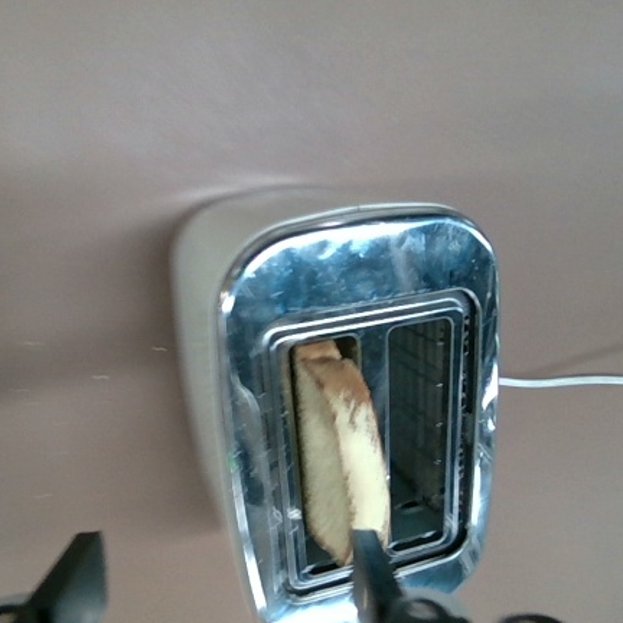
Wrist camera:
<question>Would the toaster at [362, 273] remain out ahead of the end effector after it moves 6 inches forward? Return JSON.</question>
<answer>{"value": false}</answer>
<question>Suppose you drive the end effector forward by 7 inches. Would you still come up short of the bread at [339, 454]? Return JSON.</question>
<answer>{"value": false}</answer>
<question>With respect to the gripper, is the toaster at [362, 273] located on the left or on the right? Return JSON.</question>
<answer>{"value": "right"}</answer>
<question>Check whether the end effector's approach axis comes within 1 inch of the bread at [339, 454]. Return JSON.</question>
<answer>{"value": false}</answer>
